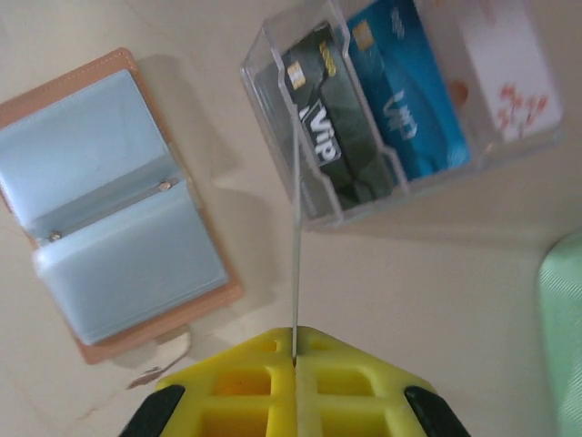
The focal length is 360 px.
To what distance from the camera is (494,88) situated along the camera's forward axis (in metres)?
0.16

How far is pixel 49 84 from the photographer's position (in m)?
0.20

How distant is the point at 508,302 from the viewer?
0.731 feet

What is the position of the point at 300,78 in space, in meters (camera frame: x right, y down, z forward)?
(0.006, -0.071, 0.180)

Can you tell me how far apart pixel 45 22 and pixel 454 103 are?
23.0 cm

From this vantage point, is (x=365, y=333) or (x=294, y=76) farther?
(x=365, y=333)

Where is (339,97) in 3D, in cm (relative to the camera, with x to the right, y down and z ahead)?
(2.4, -5.8, 17.1)

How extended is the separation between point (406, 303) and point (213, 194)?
0.447 feet

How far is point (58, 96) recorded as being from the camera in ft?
0.66

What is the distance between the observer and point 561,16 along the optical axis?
21.2 cm

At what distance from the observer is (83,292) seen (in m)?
0.20

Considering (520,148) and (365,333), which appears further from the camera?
(365,333)

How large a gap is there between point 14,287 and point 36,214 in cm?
5.0

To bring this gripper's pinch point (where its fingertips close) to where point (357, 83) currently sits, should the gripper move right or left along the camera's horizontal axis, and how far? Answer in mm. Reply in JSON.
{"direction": "right", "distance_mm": 30}

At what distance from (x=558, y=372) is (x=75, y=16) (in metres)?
0.35

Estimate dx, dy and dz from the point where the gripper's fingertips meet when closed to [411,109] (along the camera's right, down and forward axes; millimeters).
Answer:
(56, -85, 74)

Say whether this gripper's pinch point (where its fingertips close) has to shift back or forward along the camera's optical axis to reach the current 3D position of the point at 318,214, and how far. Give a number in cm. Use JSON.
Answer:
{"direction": "forward", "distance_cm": 11.3}

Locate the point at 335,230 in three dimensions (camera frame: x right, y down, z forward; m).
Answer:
(0.028, 0.007, 0.217)

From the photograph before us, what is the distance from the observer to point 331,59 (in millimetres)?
167

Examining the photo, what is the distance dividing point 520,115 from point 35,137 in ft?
0.82

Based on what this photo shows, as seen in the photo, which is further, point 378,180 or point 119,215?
point 119,215

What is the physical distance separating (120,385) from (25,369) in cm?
5.9

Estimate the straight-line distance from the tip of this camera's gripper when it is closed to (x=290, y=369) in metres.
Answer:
0.03

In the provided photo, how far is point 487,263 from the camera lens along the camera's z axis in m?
0.22

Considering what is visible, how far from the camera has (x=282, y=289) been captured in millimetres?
218
